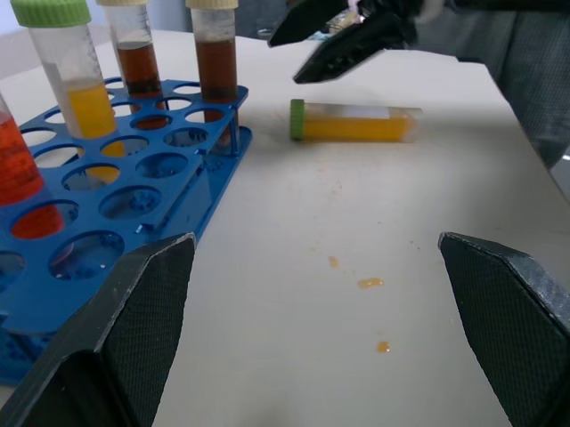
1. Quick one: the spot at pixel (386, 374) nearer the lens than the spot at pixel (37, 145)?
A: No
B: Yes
B: Yes
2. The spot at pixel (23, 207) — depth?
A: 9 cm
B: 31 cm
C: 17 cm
C: 17 cm
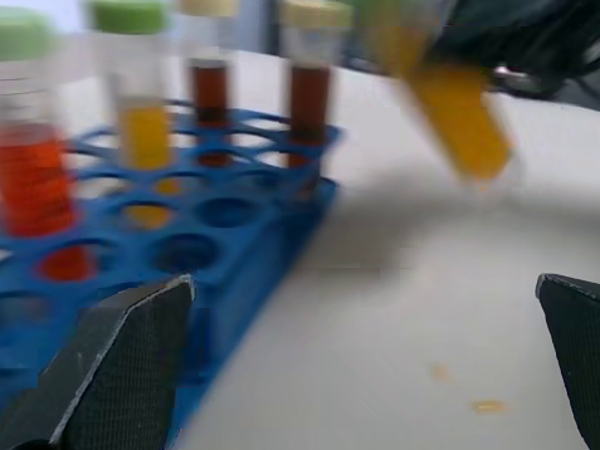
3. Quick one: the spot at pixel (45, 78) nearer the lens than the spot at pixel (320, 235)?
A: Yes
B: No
A: Yes
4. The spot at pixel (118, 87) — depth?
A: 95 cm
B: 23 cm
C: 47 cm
B: 23 cm
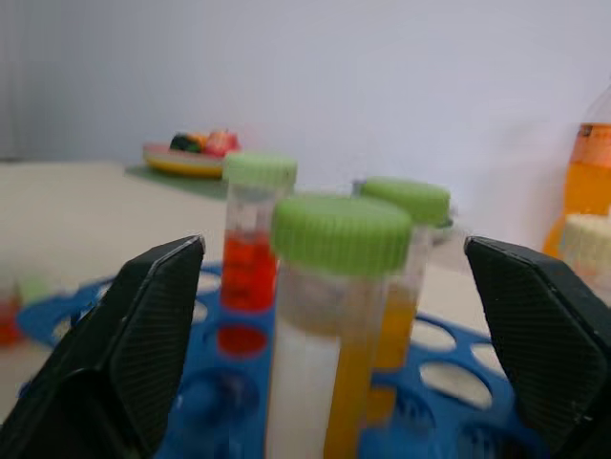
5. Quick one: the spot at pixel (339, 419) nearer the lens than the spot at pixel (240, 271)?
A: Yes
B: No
A: Yes
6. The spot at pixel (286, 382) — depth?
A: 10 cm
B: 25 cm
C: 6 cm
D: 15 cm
A: 10 cm
